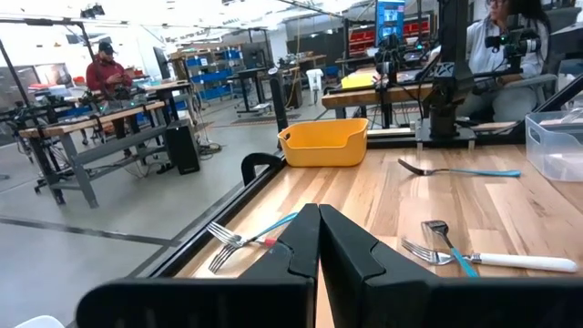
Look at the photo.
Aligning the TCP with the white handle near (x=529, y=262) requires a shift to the right.
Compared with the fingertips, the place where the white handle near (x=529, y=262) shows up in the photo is lower.
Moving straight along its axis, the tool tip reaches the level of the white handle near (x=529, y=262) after 16.2 cm.
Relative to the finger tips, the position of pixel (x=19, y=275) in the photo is lower.
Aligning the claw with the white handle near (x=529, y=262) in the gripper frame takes 24.1 cm to the right and 14.7 cm down.
